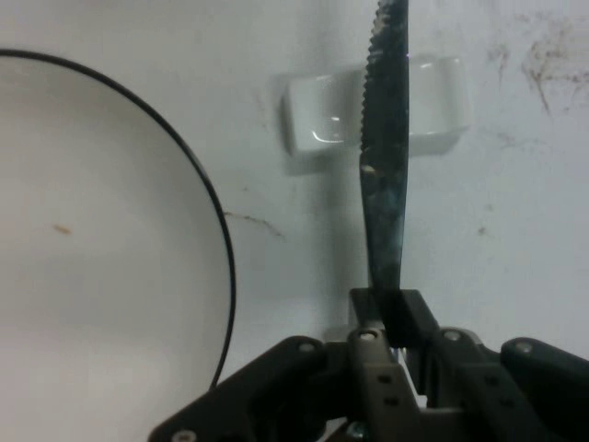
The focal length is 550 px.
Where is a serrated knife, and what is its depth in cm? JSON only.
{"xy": [385, 175], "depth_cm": 17.8}
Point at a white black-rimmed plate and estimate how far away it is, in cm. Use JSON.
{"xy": [101, 249], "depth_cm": 23.2}
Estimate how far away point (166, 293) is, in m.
0.231
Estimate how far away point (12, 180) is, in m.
0.232
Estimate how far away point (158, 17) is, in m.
0.240
